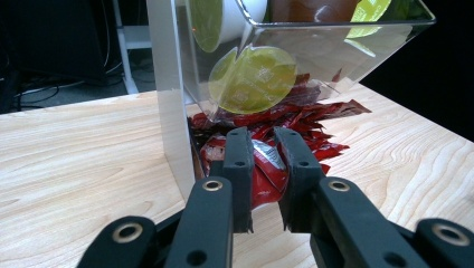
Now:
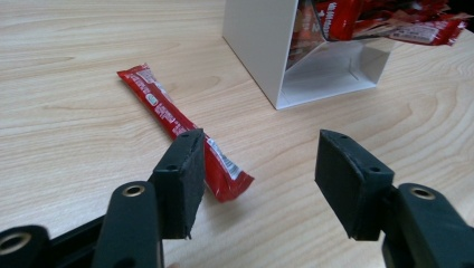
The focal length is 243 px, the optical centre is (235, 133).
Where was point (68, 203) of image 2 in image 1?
out of view
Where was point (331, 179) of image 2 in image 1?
on the gripper
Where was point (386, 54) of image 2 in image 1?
hidden
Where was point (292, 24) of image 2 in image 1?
[192, 170]
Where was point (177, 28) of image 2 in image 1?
[124, 151]
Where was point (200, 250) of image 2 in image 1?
out of view
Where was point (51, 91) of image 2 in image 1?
out of view
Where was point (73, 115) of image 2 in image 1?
out of view
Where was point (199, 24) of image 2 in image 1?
[146, 142]
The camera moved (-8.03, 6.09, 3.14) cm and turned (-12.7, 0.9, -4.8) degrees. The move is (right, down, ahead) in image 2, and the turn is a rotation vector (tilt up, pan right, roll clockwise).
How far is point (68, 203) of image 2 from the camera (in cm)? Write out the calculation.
Same point in image 1: out of view, so can't triangulate
Estimated depth ~ 13.8 cm
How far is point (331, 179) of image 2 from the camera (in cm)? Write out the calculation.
Same point in image 1: it moves with the camera, so can't triangulate
Estimated depth ~ 8.9 cm
